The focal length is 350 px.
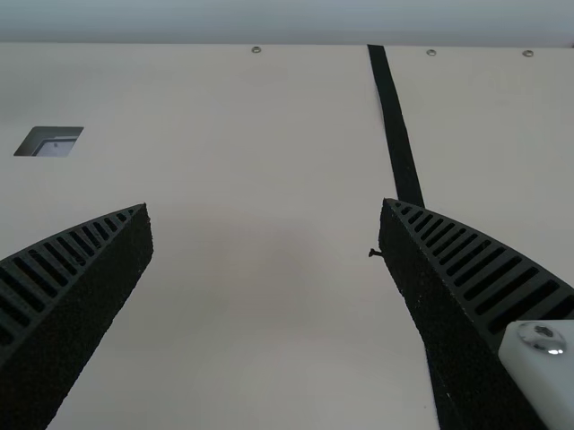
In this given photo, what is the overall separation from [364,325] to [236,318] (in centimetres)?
10.0

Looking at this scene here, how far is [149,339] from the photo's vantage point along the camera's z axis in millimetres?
267

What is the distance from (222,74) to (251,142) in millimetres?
146

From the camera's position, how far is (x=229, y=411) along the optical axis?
0.237 metres

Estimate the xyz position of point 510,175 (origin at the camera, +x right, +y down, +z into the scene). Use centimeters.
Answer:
(23.4, -4.1, 36.6)

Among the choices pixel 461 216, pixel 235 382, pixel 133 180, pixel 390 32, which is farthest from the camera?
pixel 390 32

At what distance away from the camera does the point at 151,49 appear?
0.523 metres

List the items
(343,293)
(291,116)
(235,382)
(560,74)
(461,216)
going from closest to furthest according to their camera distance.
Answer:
(235,382) → (343,293) → (461,216) → (291,116) → (560,74)

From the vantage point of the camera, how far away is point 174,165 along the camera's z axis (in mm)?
377

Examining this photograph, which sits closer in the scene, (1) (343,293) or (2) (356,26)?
(1) (343,293)

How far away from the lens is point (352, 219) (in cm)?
33.2

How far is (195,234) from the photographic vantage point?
0.324 m

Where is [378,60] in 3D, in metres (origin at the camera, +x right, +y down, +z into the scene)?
(0.130, -0.219, 0.498)

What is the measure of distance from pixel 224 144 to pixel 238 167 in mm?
40

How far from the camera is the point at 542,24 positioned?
522 millimetres

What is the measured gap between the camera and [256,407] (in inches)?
9.40

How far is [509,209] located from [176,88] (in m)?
0.415

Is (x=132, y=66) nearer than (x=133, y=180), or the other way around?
(x=133, y=180)

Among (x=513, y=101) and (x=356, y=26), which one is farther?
(x=356, y=26)

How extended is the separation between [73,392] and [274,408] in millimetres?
142

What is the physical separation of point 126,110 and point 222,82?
0.127 metres

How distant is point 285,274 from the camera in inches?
11.77

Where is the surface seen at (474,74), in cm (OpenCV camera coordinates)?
(25.6, -19.1, 47.7)
